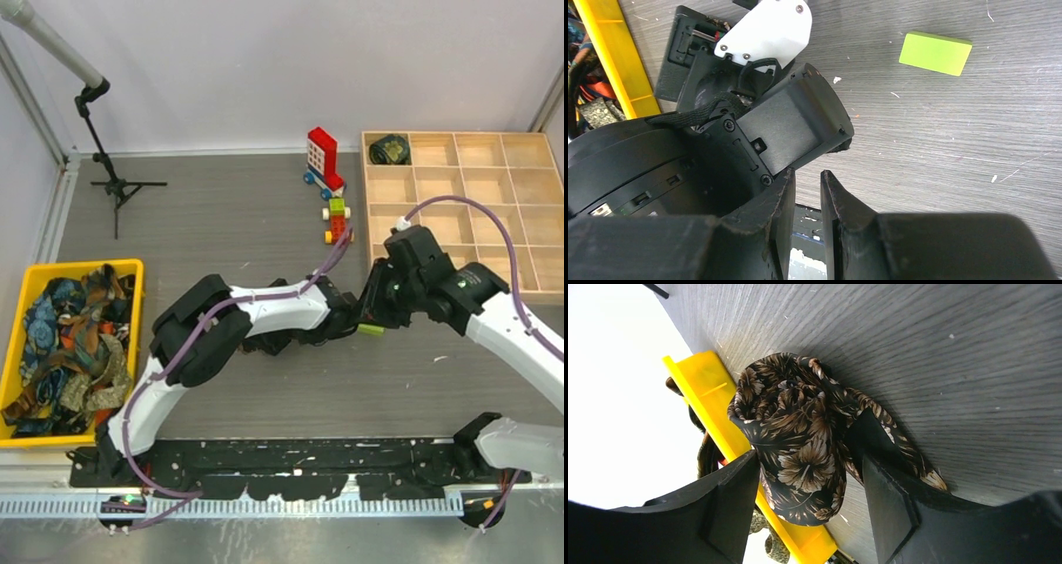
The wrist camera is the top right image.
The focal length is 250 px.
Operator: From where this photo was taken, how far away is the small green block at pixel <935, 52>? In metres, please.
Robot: 0.199 m from the camera.
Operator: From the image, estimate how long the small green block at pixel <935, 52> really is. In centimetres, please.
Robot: 4.9 cm end to end.
